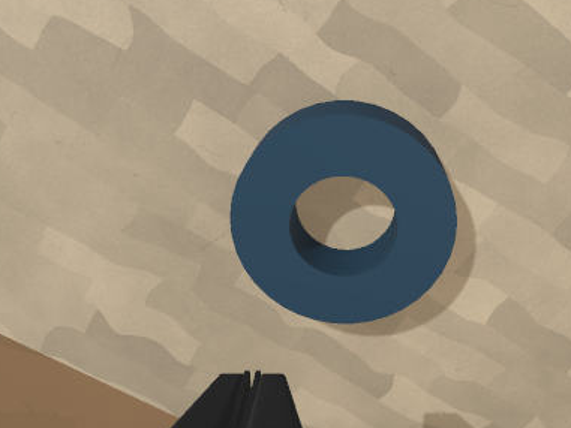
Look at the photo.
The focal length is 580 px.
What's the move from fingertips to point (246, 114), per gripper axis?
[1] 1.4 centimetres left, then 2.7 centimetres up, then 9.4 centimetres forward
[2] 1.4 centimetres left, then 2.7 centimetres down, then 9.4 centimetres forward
[1]
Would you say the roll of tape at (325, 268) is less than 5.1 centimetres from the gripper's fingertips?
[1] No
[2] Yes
[1]
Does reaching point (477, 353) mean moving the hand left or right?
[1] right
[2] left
[1]
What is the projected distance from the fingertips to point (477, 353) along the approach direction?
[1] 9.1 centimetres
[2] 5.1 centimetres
[1]
